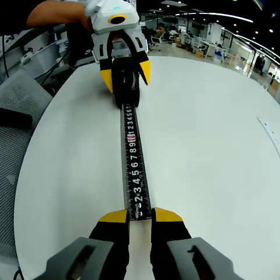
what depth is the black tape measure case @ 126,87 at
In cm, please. The black tape measure case @ 126,87 sits about 19.7 cm away.
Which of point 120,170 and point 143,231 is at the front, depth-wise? Point 143,231.
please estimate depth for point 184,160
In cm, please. Estimated at 15.8 cm.
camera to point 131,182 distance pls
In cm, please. About 12.9 cm.
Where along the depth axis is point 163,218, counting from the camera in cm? It's about 7.7 cm away.
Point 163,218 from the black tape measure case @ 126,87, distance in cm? Around 19.4 cm, point to point.
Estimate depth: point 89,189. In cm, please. 13.6 cm or so.
